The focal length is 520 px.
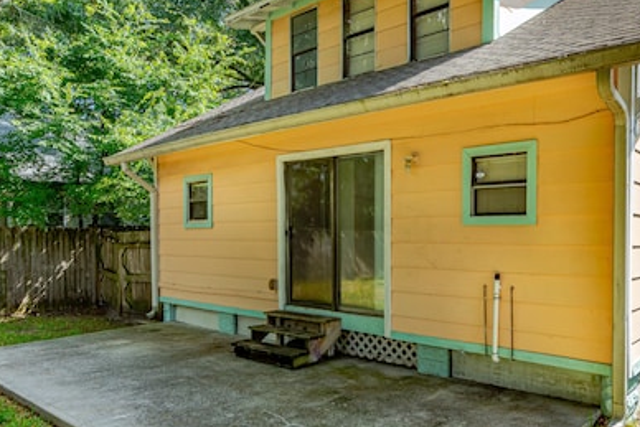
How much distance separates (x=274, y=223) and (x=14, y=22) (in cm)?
1143

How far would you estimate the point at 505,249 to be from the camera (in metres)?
4.24

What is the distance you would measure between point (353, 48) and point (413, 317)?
3.64 m

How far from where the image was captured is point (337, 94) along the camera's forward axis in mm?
5826

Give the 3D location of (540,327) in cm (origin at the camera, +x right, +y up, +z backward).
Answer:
(180, -93, -397)

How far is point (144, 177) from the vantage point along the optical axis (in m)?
10.3

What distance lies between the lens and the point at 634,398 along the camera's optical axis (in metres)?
3.60

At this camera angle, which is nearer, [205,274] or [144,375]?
[144,375]

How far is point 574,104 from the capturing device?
3842 millimetres

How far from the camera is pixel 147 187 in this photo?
8.83 meters

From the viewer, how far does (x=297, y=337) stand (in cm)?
555

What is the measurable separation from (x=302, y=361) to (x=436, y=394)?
1608 mm

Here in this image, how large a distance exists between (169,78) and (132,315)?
4688 millimetres

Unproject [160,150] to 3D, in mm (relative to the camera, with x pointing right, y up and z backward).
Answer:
(-2233, 870, -7826)

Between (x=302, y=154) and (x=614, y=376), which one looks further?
(x=302, y=154)

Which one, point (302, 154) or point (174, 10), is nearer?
point (302, 154)

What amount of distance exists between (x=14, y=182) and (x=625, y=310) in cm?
1076

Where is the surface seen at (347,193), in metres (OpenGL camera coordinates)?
(0.32, 0.21, -5.80)

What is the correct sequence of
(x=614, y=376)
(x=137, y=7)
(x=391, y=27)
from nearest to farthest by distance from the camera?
1. (x=614, y=376)
2. (x=391, y=27)
3. (x=137, y=7)

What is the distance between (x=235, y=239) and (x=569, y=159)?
15.5ft

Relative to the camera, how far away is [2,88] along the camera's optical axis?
408 inches

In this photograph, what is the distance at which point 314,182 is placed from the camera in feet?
20.3

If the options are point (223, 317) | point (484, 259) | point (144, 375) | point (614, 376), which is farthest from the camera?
point (223, 317)
